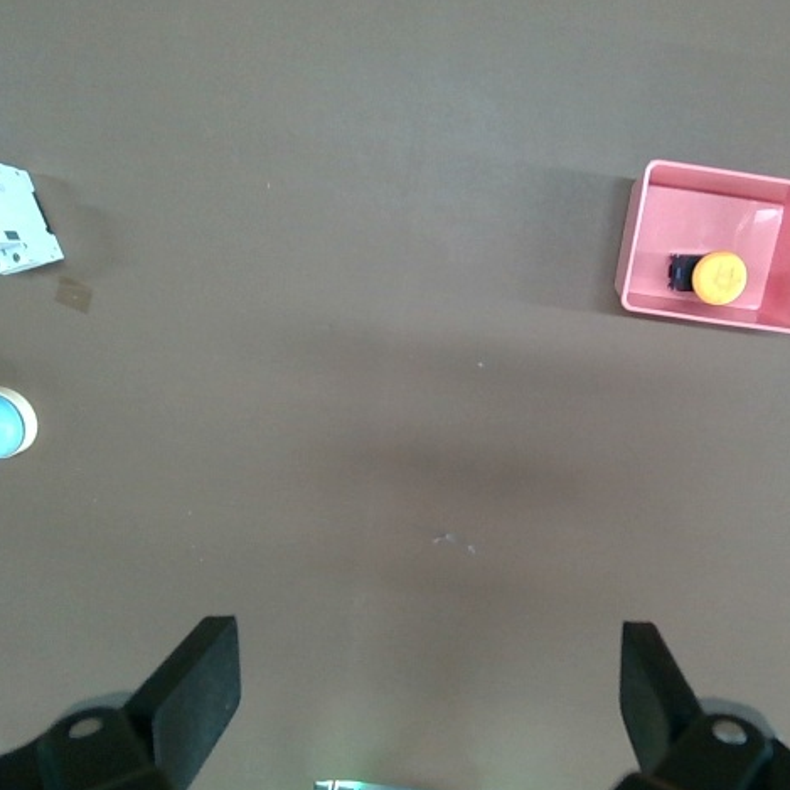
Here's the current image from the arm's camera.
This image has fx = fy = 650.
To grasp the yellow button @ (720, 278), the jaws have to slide right.
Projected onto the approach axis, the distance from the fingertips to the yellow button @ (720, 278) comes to 31.9 centimeters.
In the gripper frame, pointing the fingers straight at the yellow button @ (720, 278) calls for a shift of 18.8 centimeters to the right and 11.1 centimeters up.
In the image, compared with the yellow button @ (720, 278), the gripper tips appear lower.
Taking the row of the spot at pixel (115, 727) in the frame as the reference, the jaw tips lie above it.
